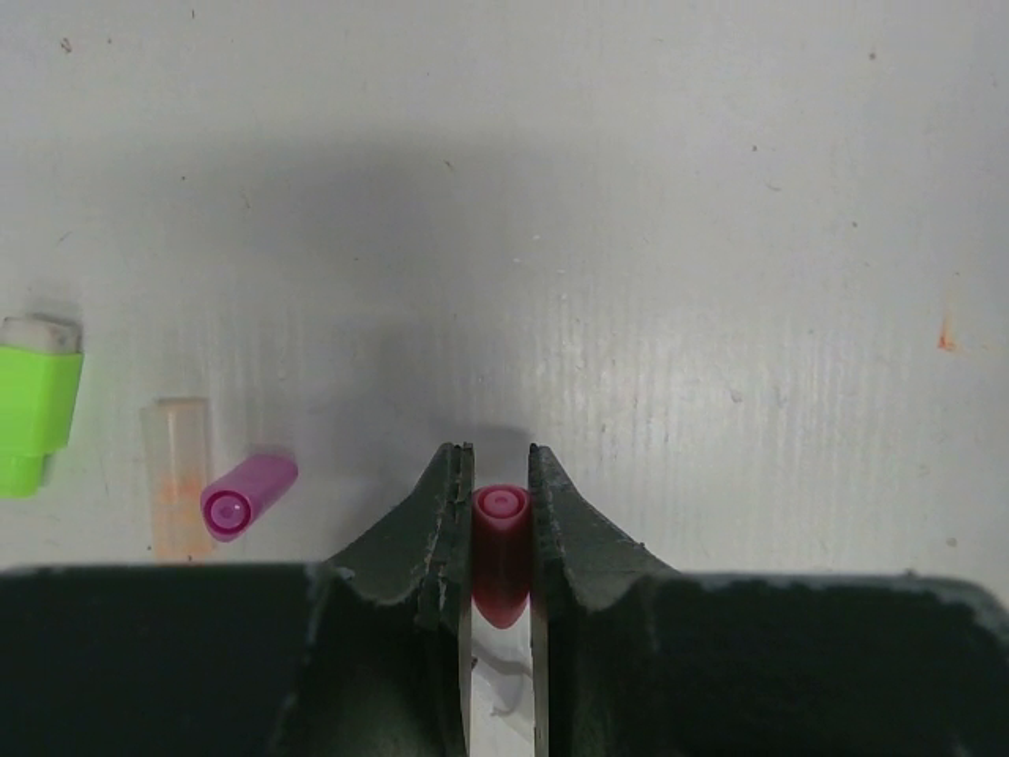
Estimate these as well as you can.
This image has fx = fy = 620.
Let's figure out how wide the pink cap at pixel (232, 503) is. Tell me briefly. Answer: Looks like 1 cm.
